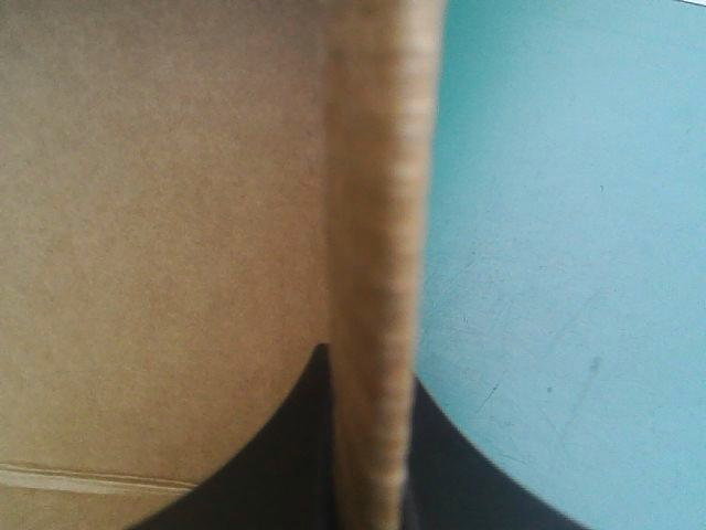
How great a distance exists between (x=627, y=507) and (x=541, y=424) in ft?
0.23

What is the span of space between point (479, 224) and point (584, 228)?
81 mm

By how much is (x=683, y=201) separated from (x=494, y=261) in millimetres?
155

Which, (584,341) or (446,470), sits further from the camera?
(584,341)

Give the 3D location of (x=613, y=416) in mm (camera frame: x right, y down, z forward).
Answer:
(181, 123, 381)

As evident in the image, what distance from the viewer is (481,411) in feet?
1.30

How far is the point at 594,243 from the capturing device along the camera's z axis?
17.01 inches

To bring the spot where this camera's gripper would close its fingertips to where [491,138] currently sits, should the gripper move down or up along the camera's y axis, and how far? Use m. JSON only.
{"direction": "up", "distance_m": 0.121}

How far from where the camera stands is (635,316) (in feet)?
1.33

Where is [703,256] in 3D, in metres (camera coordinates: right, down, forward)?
(0.265, 0.013, 0.415)

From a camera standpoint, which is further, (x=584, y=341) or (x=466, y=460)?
(x=584, y=341)

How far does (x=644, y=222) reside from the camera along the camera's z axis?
433 millimetres

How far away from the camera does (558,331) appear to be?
1.344 feet

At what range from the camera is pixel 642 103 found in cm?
47.5

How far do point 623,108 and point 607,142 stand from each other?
0.04 m

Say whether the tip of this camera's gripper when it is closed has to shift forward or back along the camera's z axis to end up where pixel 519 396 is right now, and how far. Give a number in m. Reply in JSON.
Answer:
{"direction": "forward", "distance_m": 0.273}

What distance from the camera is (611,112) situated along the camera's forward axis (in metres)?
0.48

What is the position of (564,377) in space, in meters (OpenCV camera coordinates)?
(0.153, 0.099, 0.396)

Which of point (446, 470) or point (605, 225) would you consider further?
point (605, 225)

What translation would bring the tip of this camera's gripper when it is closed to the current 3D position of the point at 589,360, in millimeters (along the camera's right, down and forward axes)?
(171, 56, 276)

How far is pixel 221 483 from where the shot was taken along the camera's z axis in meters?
0.07

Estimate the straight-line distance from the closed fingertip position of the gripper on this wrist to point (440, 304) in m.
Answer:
0.32

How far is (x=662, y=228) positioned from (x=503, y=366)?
0.548 feet

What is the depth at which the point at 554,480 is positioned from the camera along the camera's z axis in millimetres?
370

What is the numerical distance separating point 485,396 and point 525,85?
11.09 inches
